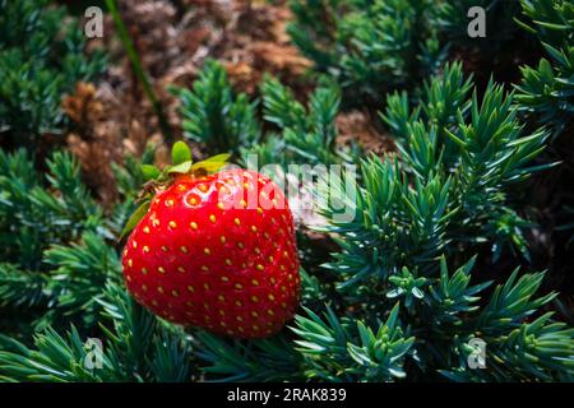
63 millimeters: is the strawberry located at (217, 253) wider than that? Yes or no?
No.
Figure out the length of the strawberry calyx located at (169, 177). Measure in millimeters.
29
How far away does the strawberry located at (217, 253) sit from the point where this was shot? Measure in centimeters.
18.0
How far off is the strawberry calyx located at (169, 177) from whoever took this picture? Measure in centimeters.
19.1
